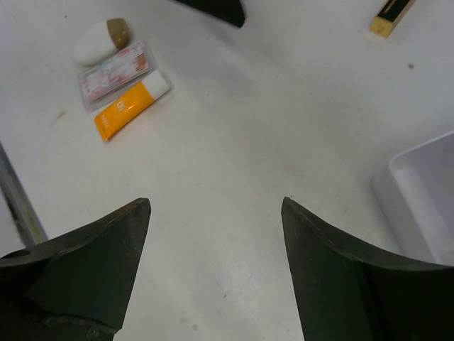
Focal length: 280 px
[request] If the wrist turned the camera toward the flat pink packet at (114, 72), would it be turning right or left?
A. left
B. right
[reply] A
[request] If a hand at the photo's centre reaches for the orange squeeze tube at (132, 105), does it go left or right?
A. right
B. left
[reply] B
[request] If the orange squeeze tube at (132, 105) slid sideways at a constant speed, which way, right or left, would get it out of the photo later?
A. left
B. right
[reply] B
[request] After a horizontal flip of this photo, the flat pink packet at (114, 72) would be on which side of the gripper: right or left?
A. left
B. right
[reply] B
